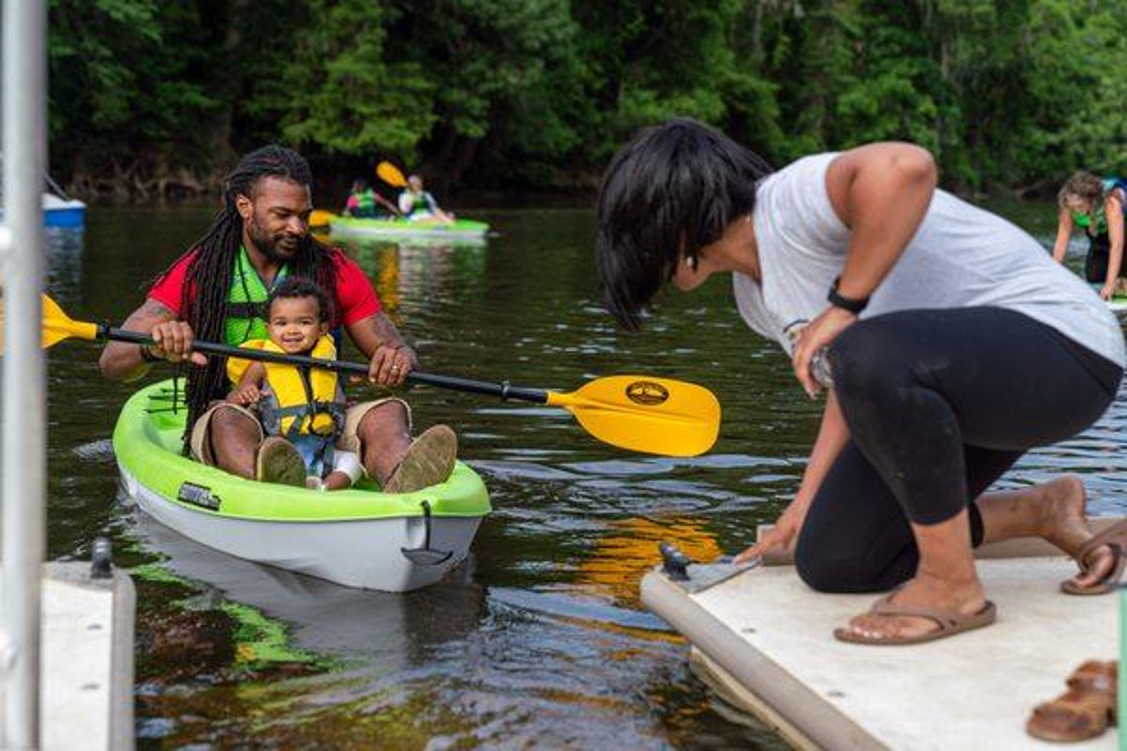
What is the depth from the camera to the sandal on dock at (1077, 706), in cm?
263.3
